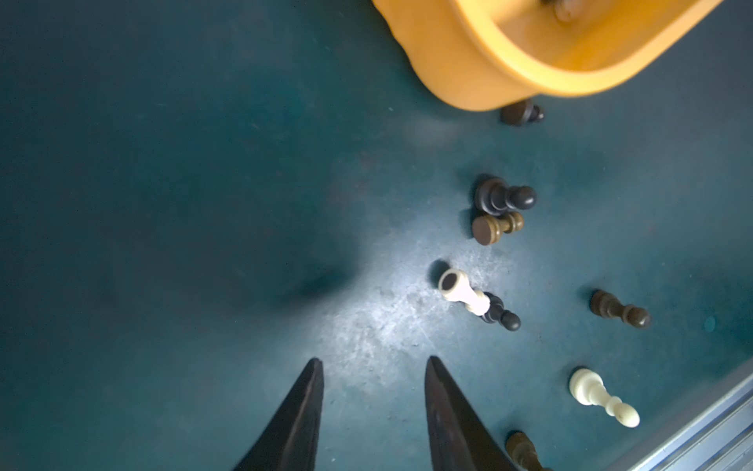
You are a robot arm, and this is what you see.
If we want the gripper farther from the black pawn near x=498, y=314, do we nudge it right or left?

left

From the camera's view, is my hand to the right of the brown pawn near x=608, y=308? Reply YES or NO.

NO

